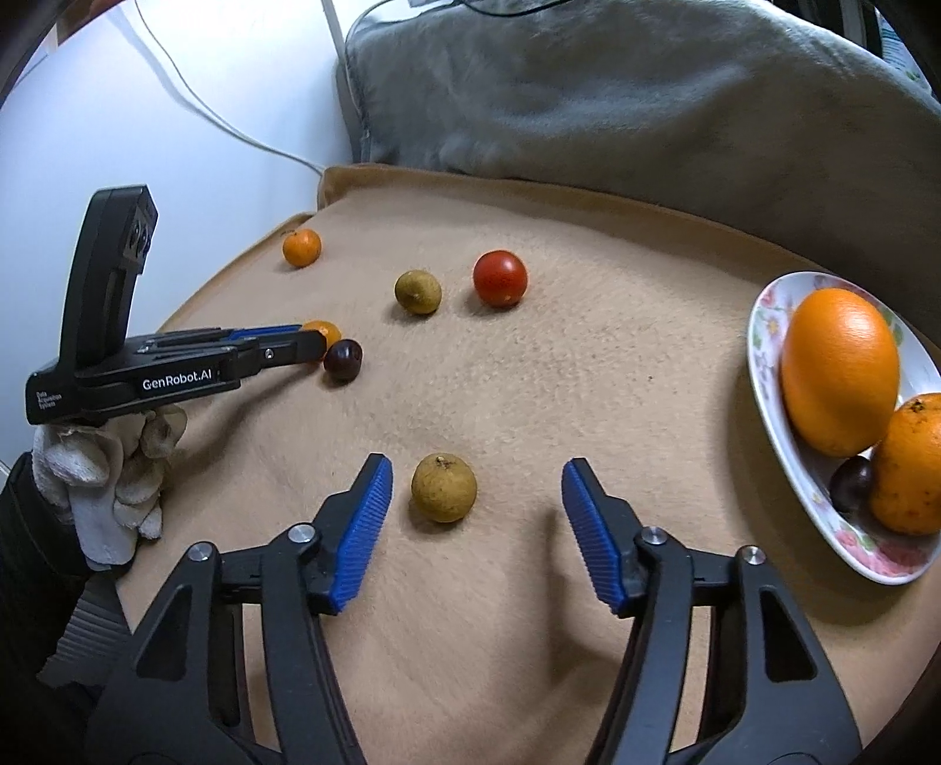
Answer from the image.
<question>What would you say the width of the red tomato seen at [501, 280] is in cm? Number only.</question>
<answer>3.1</answer>
<question>In this image, which is closer: the tan cloth seen at [478, 647] or the grey blanket-covered backrest seen at [563, 73]?</question>
<answer>tan cloth</answer>
<question>What's the distance from my viewpoint to the red tomato seen at [501, 280] in cm? Number only.</question>
<answer>19.3</answer>
